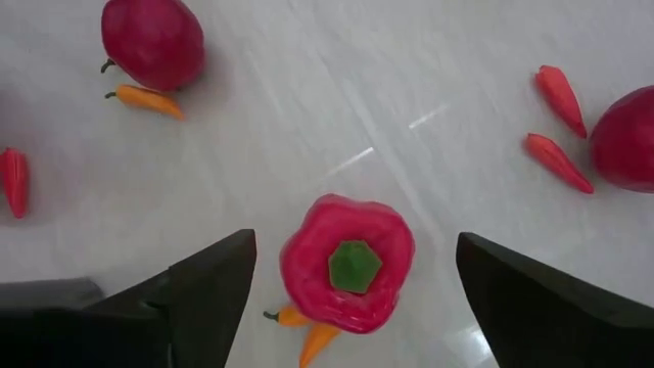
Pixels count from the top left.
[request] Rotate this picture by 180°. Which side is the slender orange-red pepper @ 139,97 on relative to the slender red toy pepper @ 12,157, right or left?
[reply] left
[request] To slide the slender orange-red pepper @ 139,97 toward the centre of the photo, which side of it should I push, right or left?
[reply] left
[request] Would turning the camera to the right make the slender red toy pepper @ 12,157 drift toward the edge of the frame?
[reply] yes
